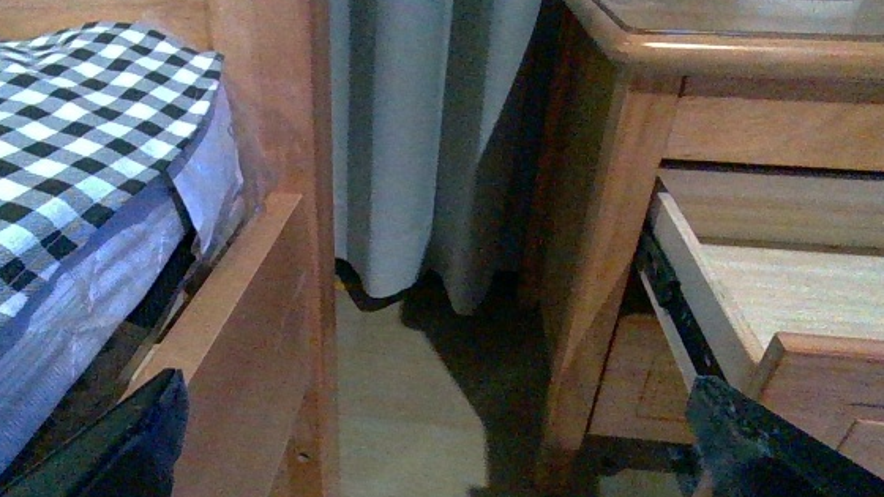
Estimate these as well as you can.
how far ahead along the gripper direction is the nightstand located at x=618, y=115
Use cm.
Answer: That'd be 36 centimeters.
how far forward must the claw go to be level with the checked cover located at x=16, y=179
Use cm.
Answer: The checked cover located at x=16, y=179 is 14 centimeters ahead.
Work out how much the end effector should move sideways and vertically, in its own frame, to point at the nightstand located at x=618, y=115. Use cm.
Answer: You'd move 16 centimeters to the right and 6 centimeters down.
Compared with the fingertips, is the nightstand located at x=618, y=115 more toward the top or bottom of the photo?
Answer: The nightstand located at x=618, y=115 is nearer the top of the photo than the fingertips.
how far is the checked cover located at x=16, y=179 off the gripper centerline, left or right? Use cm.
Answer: My estimate is 14 centimeters to the left.
